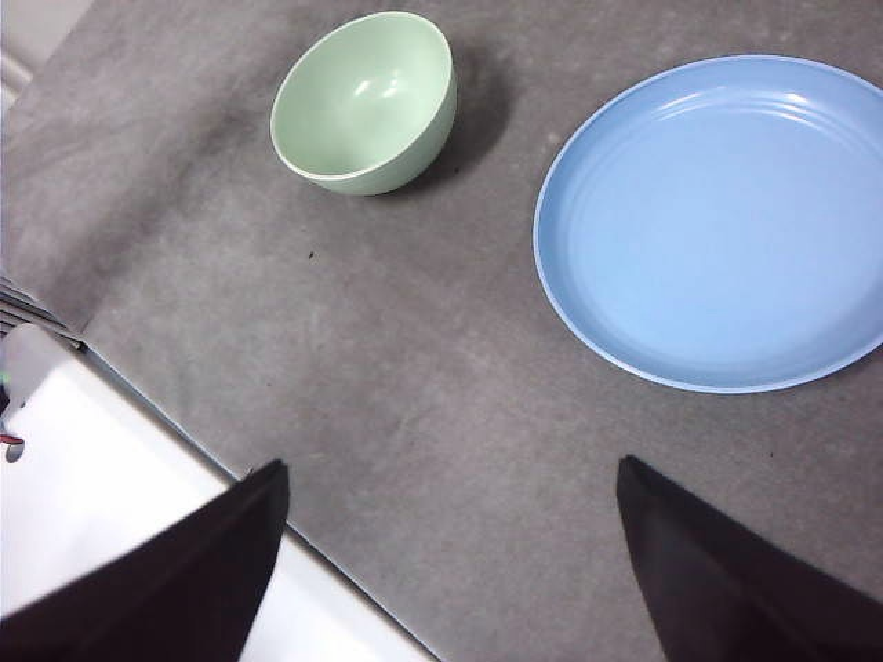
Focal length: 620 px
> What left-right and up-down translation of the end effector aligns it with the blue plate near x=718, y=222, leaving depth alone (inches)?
right 5.9 inches and up 0.0 inches
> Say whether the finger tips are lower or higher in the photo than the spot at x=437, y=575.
higher
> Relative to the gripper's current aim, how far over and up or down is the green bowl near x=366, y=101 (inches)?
left 2.6 inches and up 2.4 inches
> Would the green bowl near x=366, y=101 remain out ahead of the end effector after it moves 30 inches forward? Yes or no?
no
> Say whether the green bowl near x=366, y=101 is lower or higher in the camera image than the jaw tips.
higher
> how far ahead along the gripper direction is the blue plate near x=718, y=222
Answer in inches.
9.7 inches
